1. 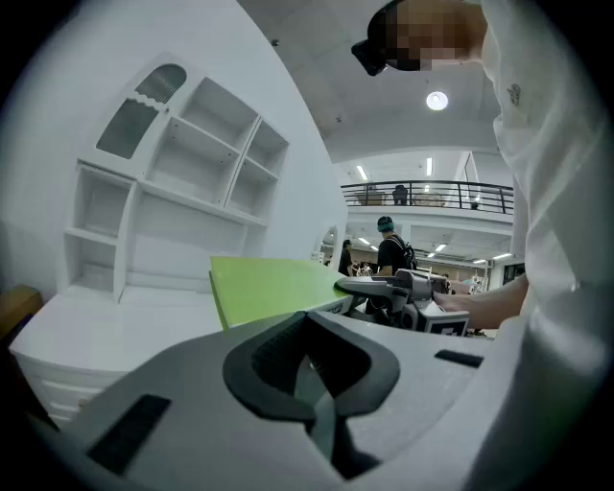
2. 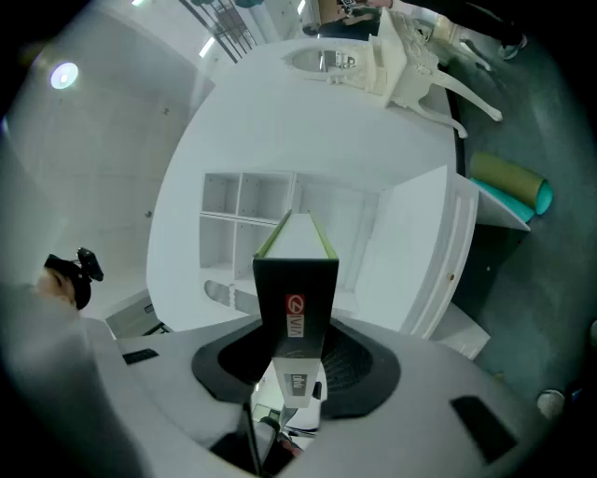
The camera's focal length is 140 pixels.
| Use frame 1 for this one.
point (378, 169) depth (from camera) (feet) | 15.2 |
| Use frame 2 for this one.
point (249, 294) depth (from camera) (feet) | 2.8 |
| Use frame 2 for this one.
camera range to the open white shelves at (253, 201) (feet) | 3.0 |
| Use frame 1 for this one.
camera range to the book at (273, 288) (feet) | 0.5 |
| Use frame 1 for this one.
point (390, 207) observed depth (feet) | 11.4 |
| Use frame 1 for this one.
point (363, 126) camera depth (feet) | 11.7 |
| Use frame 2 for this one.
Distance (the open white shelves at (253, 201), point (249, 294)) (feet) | 2.0 |
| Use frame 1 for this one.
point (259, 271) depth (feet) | 0.7 |
